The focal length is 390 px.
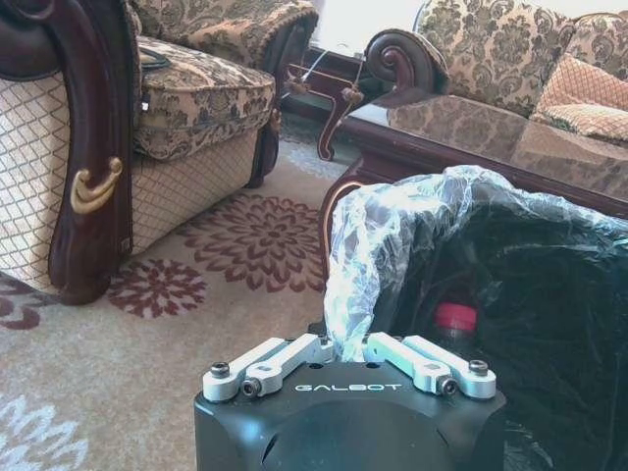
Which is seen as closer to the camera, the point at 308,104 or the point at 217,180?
the point at 217,180

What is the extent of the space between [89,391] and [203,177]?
2.007 ft

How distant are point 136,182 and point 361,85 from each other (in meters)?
1.260

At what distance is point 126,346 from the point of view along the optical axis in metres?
0.739

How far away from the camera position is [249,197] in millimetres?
1423

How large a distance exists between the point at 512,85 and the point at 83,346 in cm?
218.4

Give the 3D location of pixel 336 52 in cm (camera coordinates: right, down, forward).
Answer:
(9.1, -85.6, 174.5)

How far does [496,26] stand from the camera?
1955mm

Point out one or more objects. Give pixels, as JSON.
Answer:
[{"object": "red bottle cap", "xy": [453, 316]}]

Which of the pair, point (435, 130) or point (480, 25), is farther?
point (480, 25)

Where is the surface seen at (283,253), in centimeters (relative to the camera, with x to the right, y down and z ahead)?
(-9.8, 3.7, 115.7)

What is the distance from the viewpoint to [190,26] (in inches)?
47.55

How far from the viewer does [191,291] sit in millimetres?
917

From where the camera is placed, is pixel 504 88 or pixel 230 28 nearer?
pixel 230 28

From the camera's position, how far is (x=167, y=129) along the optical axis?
0.776 metres

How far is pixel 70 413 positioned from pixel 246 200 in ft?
2.967

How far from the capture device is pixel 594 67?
1.875 m

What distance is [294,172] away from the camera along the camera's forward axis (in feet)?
5.737
